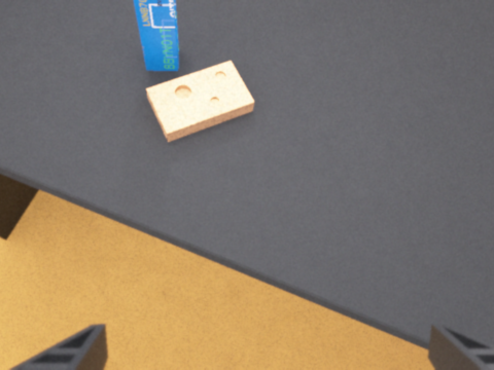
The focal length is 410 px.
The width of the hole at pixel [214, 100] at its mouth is 1 centimeter.
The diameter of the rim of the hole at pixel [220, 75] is 1 centimeter.
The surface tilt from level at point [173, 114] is 0 deg.
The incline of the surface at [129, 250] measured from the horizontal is 0 deg.
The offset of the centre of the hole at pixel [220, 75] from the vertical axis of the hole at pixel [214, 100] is 3 centimeters.
